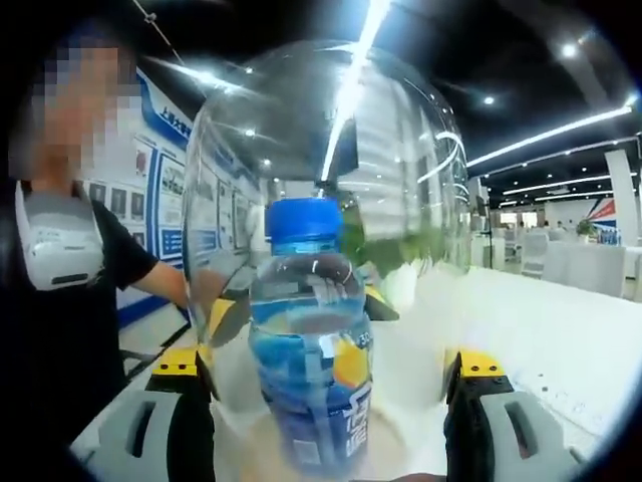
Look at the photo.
Looking through the camera, pixel (492, 241) is about 3.04 metres away.
Looking through the camera, pixel (495, 354) is about 0.24 metres away.
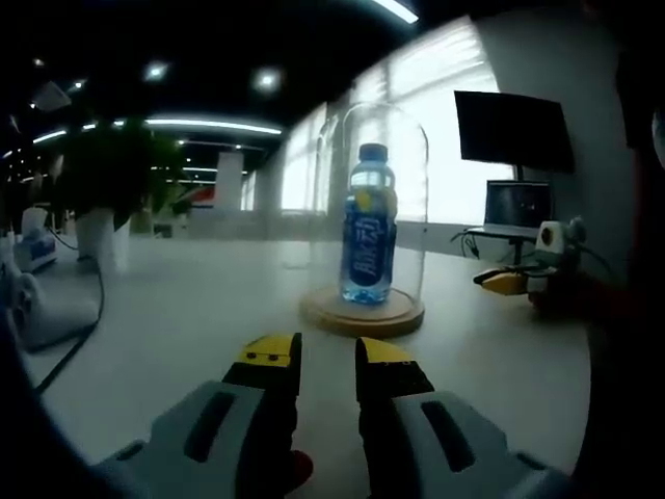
Looking through the camera, pixel (150, 248) is about 0.60 metres away.
Looking through the camera, pixel (377, 260) is about 0.27 metres away.
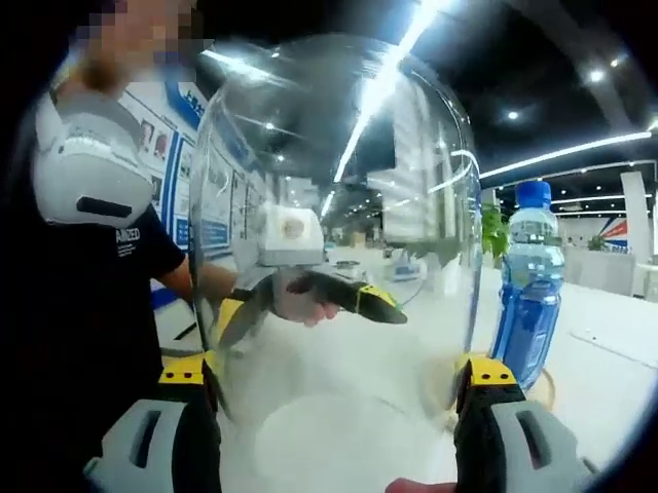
Looking through the camera, pixel (487, 210) is about 0.49 metres away.
Looking through the camera, pixel (187, 97) is about 1.30 metres away.
